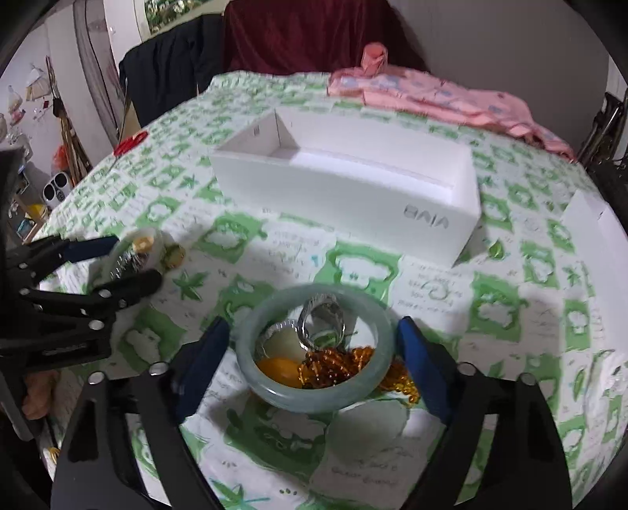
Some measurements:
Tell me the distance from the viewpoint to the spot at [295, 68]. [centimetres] Roughly 47.8 centimetres from the viewpoint.
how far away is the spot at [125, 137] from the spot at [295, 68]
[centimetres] Just about 82.3 centimetres.
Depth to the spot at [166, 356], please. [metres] The depth is 0.114 metres.
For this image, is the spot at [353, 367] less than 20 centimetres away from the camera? yep
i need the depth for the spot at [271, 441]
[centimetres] Roughly 8.7 centimetres from the viewpoint.
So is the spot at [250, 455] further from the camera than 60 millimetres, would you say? yep
